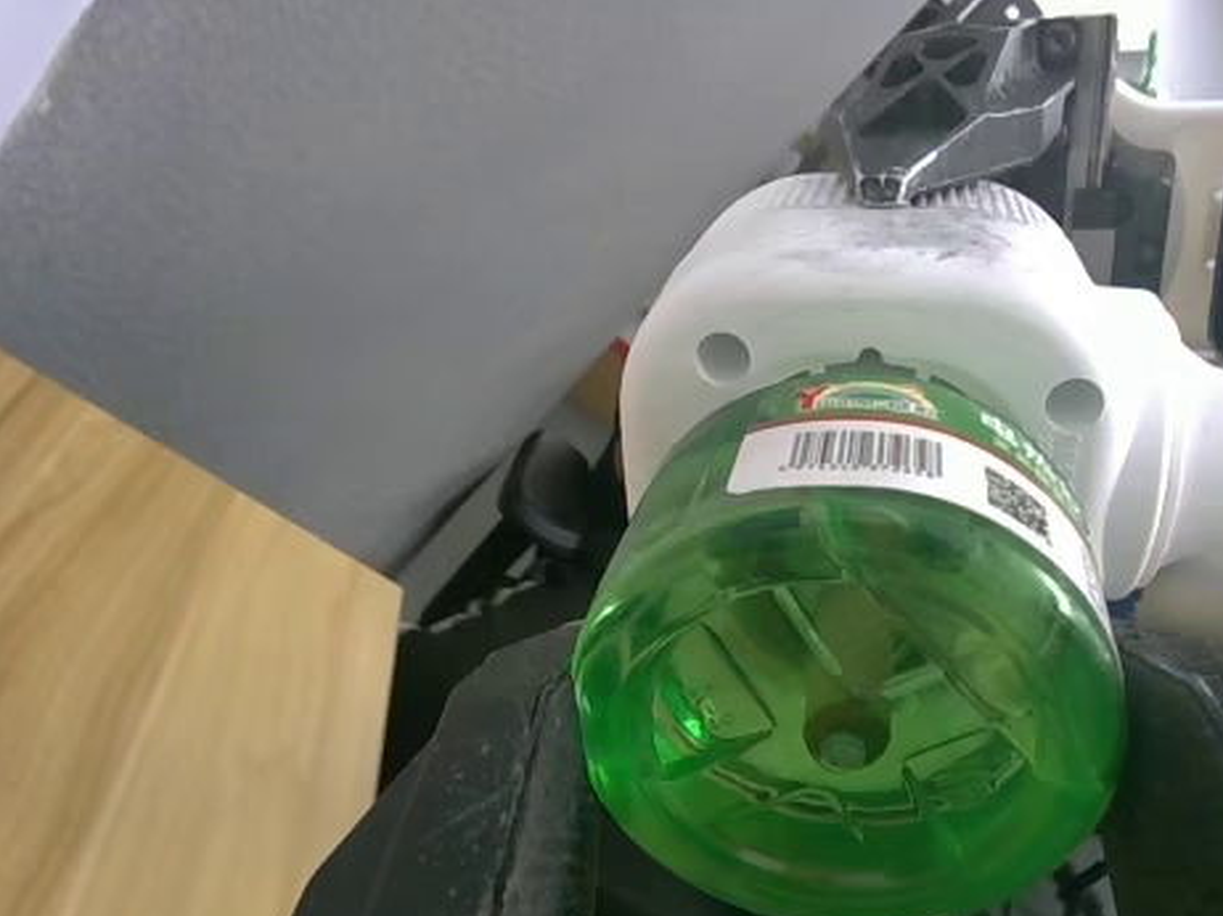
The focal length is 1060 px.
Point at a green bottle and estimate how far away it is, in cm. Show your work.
Position in the image: (848, 673)
Opposite edges: (582, 705), (1101, 601)
Apparent size = √((1101 - 582)² + (705 - 601)²) = 529 px
Real size ≈ 4.1 cm
Distance from the camera = focal length · real size / apparent size = 1060 · 4.1 / 529 = 8.2 cm
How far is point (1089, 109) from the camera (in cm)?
17.5
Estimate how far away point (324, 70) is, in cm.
64.2
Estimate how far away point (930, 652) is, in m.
0.08
